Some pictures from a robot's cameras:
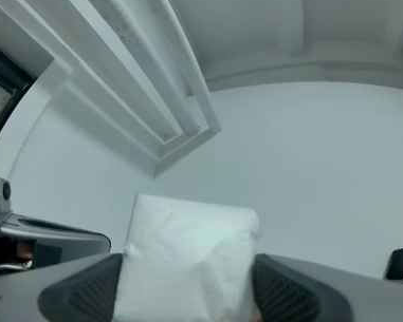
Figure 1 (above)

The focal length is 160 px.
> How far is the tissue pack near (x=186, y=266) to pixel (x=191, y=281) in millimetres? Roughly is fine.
8 mm
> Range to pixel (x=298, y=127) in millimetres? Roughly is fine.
1091 mm
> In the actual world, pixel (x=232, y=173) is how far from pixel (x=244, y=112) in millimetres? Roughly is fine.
568 mm
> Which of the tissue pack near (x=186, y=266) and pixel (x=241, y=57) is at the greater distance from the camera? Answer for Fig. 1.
pixel (x=241, y=57)
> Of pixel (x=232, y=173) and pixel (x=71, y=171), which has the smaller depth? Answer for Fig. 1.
pixel (x=71, y=171)
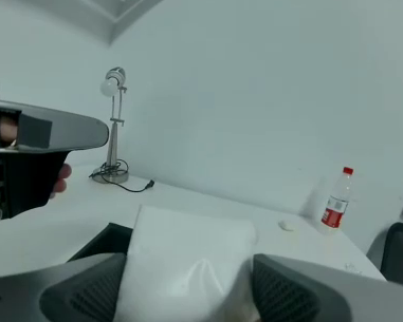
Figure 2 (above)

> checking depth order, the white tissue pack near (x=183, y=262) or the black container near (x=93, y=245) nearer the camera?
the white tissue pack
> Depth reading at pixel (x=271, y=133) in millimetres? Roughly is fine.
584 mm
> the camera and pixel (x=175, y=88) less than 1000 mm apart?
yes
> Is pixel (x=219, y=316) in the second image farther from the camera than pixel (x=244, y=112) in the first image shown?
no
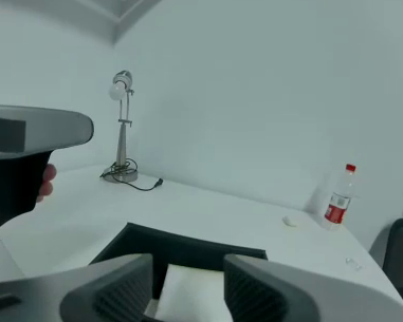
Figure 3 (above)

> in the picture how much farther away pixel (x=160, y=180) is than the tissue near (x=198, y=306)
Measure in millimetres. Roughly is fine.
506 mm
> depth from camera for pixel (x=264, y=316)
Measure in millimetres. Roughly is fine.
58 mm
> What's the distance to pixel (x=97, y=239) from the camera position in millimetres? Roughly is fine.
267 mm
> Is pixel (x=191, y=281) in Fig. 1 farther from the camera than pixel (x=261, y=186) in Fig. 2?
no
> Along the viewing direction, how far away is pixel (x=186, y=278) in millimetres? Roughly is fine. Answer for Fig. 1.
66 mm
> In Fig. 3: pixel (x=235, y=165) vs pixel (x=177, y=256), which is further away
pixel (x=235, y=165)
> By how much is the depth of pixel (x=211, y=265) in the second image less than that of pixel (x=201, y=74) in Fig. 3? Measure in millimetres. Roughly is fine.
567 mm
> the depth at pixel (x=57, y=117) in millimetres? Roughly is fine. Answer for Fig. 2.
86 mm
